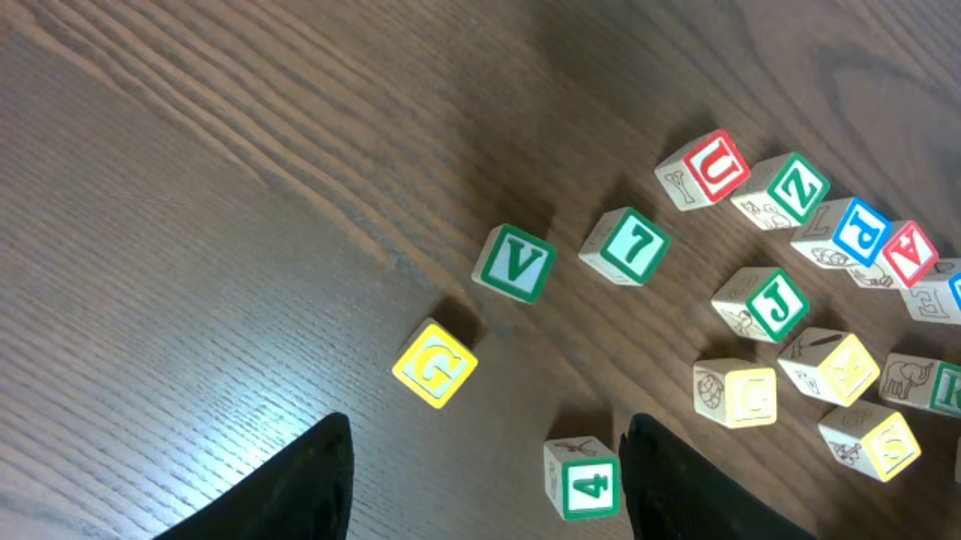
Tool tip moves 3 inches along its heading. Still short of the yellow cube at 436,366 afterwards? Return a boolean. true
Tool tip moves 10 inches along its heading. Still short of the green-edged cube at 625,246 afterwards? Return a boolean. false
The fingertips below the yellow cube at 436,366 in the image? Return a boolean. true
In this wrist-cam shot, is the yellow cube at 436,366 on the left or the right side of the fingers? left
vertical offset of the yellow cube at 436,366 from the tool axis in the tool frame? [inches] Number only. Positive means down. +2.7
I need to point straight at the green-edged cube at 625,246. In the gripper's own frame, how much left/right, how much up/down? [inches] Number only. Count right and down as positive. (+2.8, +1.0)
